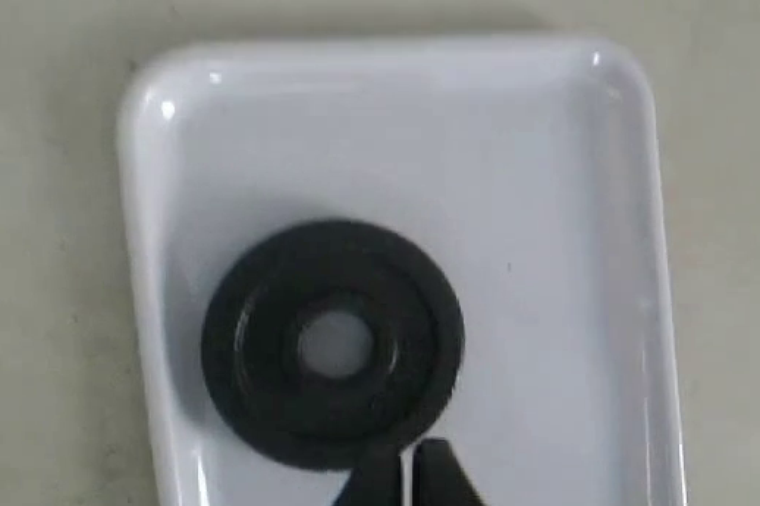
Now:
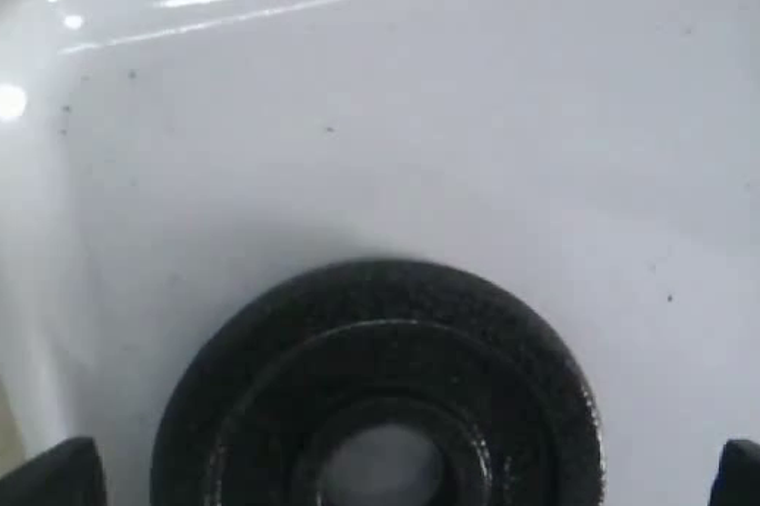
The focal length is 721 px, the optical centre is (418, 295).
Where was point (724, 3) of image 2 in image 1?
[543, 111]
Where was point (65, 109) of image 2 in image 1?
[187, 122]
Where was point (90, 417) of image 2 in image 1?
[174, 295]
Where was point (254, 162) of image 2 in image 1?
[284, 161]
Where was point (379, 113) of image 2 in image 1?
[354, 144]
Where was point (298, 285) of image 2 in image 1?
[302, 225]
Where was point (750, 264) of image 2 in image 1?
[554, 254]
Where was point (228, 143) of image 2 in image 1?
[272, 149]
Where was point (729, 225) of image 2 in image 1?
[543, 230]
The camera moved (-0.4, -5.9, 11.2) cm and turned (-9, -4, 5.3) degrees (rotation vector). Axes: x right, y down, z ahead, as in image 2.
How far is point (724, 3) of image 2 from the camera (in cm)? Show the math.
Same point in image 1: (543, 111)
Lens distortion: small
Without the rotation = (543, 111) rotated by (9, 4, -5.3) degrees = (580, -34)
Disparity in x = 580 − 724 = -144 px
Pixels from centre = 580 − 418 = 162 px
Depth = (focal length × move right − pixels from centre × move ahead) ÷ disparity = (721 × (-0.4) − 162 × 11.2) ÷ (-144) = (-288.4 − 1814.4) ÷ (-144) = -2102.8 ÷ (-144) = 14.6 cm
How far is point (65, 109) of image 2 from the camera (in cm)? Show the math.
Same point in image 1: (187, 122)
Lens distortion: small
Without the rotation = (187, 122) rotated by (9, 4, -5.3) degrees = (211, 23)
Disparity in x = 211 − 65 = 146 px
Pixels from centre = 211 − 418 = -207 px
Depth = (focal length × move right − pixels from centre × move ahead) ÷ disparity = (721 × (-0.4) − (-207) × 11.2) ÷ 146 = (-288.4 − (-2318.4)) ÷ 146 = 2030 ÷ 146 = 13.9 cm
